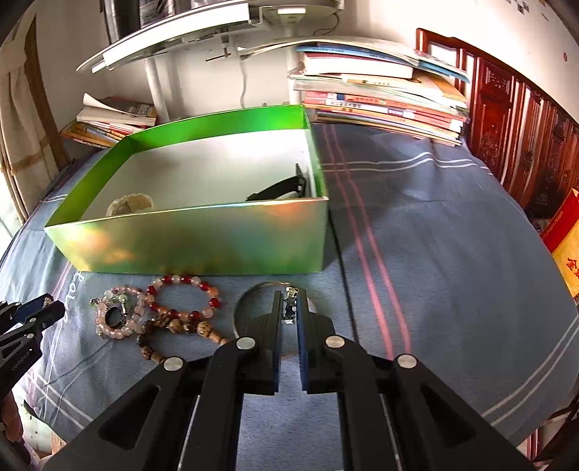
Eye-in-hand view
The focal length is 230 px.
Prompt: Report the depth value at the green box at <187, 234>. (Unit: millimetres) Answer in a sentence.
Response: The estimated depth of the green box at <187, 234> from the camera is 145 mm.

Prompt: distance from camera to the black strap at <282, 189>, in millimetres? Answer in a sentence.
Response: The picture puts the black strap at <282, 189> at a depth of 230 mm.

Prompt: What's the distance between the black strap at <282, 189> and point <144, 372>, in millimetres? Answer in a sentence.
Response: The straight-line distance between the black strap at <282, 189> and point <144, 372> is 206 mm.

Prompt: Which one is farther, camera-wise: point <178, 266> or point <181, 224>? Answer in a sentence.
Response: Between point <178, 266> and point <181, 224>, the object deeper in the scene is point <178, 266>.

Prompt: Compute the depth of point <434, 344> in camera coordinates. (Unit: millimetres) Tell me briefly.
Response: The z-distance from the camera to point <434, 344> is 130 mm.

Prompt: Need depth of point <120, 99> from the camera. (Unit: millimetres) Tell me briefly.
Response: Looking through the camera, point <120, 99> is about 459 mm away.

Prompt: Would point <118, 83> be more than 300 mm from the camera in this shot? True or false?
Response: true

